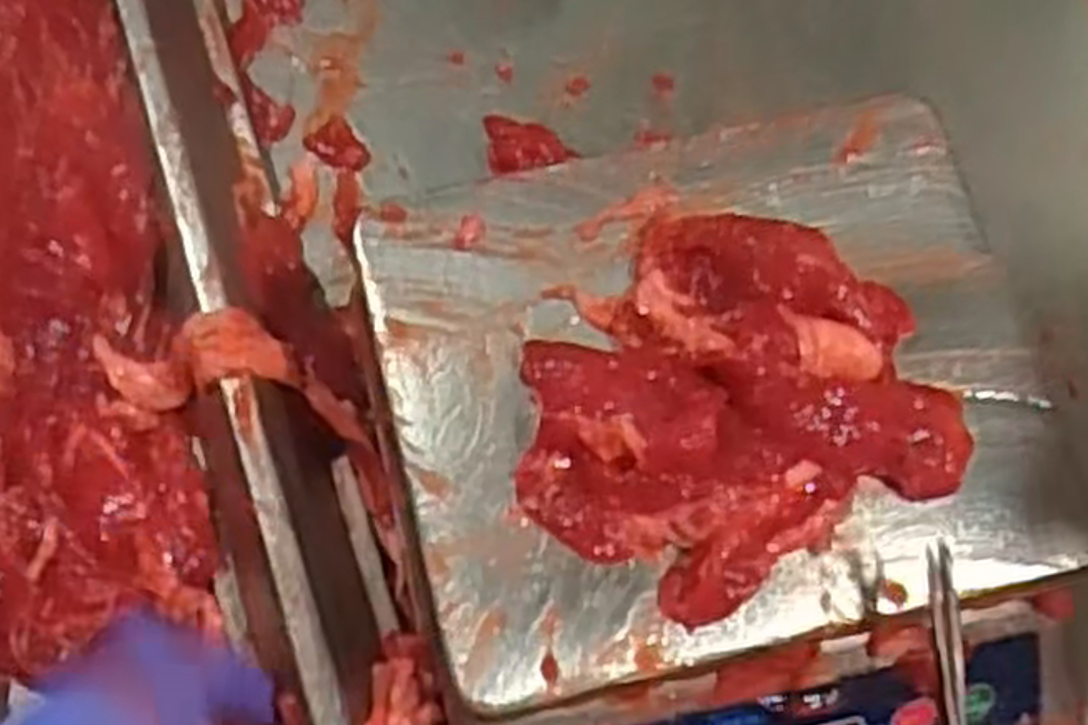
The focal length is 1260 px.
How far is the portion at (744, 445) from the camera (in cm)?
41.9
